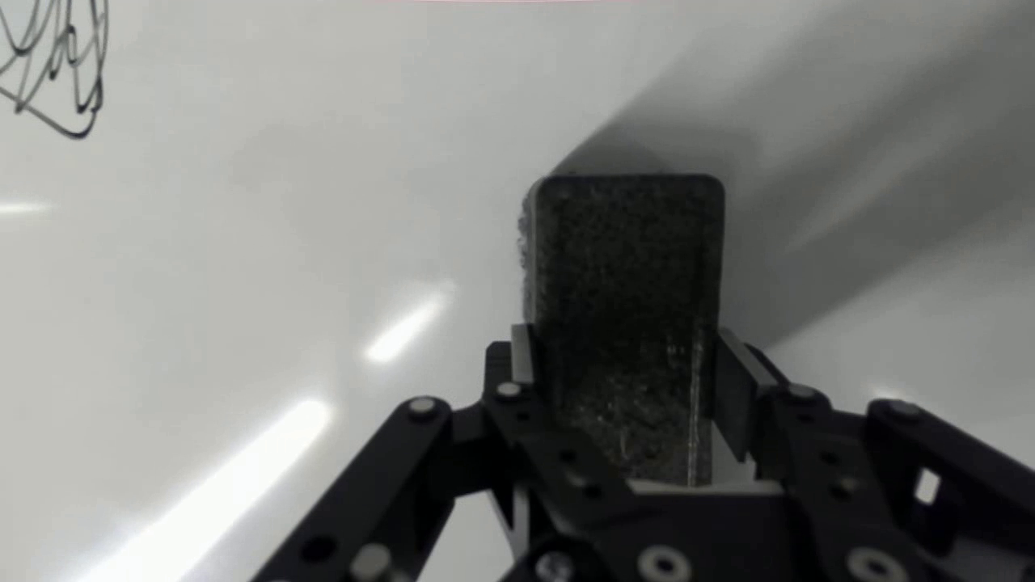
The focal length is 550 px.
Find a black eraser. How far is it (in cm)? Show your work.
Location: (630, 267)
Opposite edges: (532, 330), (716, 330)
Size in the image = 716 - 532 = 184 px
True size ≈ 4.9 cm
Distance from the camera = focal length × true size / size in the image = 550 × 4.9 / 184 = 14.6 cm
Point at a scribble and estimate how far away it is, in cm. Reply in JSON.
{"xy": [56, 65], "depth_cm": 18.7}
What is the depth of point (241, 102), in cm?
18.2
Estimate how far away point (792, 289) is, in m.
0.17
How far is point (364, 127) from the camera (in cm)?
17.9
